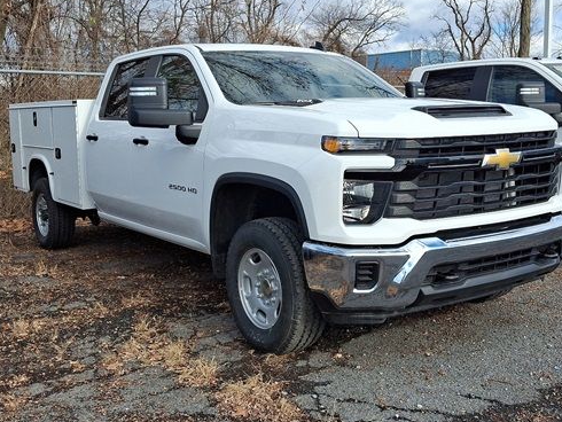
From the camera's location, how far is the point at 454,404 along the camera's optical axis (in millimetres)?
3337

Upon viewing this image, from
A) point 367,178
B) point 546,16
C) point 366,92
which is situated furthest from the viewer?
point 546,16

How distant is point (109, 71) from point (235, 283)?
292cm

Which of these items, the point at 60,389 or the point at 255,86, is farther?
the point at 255,86

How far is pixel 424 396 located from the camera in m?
3.42

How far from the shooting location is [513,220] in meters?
3.80

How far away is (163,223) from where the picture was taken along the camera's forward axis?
16.6 feet

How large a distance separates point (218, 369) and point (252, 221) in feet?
2.88

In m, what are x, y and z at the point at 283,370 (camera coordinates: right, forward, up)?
(0.02, 3.77, -0.91)

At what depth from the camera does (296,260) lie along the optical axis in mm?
3636

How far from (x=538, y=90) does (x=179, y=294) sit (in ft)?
10.8

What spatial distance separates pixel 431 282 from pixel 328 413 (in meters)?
0.86

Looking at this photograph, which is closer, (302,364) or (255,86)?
(302,364)

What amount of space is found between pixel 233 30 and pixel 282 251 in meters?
12.3

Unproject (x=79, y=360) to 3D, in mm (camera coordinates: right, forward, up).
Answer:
(-1216, 4072, -904)

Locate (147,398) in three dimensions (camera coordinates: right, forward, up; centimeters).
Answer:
(-70, 351, -98)

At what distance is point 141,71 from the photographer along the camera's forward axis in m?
5.63

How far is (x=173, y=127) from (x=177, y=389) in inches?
75.4

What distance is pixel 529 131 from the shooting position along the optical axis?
381 cm

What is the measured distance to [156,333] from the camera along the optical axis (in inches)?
176

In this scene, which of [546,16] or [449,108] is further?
[546,16]

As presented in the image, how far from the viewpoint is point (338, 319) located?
355cm

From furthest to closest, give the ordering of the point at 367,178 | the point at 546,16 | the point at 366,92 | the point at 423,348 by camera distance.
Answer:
the point at 546,16, the point at 366,92, the point at 423,348, the point at 367,178
